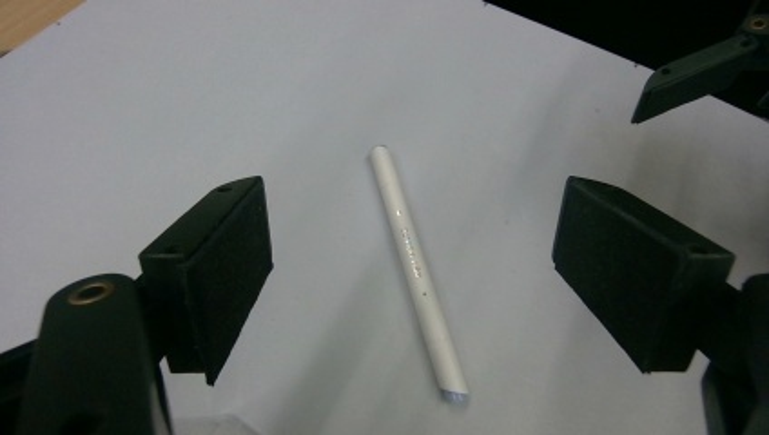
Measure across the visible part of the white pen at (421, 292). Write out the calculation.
True size ≈ 15.1 cm
Endpoints: (375, 147), (458, 404)
Apparent size = √((458 - 375)² + (404 - 147)²) = 270 px
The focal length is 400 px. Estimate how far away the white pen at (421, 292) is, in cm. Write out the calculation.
Depth = focal length × true size / apparent size = 400 × 15.1 / 270 = 22.4 cm
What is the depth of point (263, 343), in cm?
20.1
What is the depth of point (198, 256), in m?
0.071
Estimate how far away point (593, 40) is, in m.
0.321
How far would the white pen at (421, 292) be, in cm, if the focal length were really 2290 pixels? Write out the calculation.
Depth = focal length × true size / apparent size = 2290 × 15.1 / 270 = 128.1 cm
